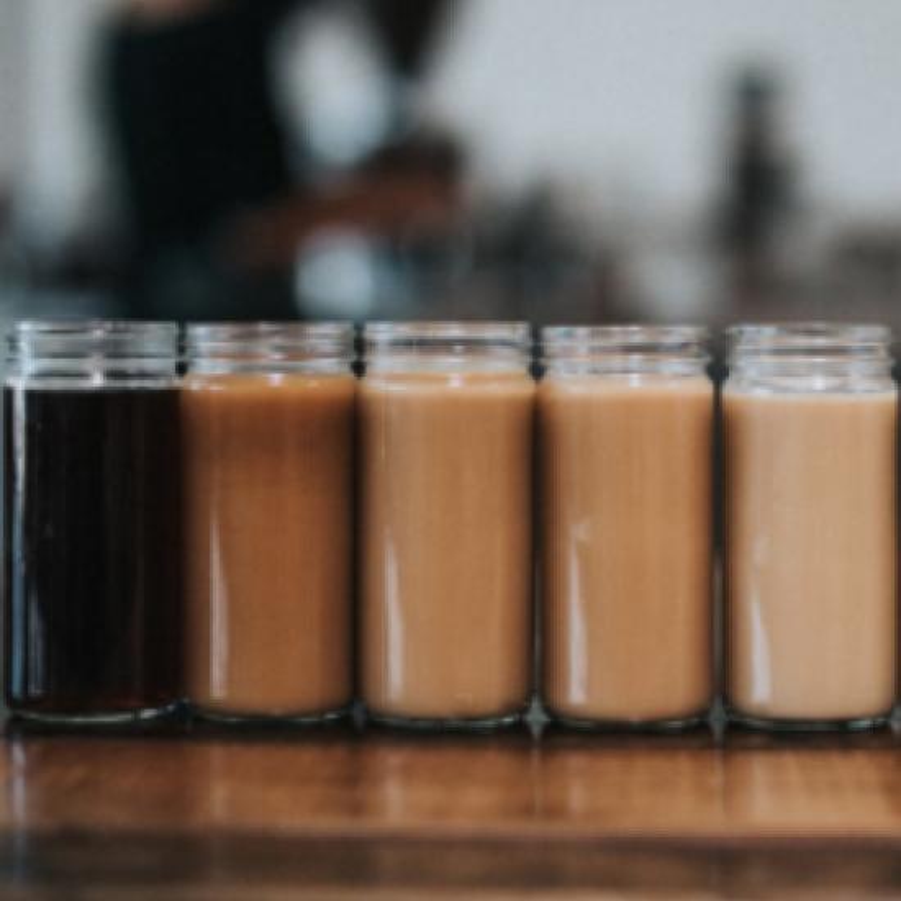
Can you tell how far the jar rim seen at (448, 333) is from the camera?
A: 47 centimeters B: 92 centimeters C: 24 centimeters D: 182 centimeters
B
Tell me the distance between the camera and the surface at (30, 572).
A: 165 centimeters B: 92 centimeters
B
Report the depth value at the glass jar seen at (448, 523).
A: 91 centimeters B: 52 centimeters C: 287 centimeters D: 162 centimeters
A
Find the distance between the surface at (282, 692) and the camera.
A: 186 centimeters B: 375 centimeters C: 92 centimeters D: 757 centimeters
C
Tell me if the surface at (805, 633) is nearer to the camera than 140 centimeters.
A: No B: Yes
B
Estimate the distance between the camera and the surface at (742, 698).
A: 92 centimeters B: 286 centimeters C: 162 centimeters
A
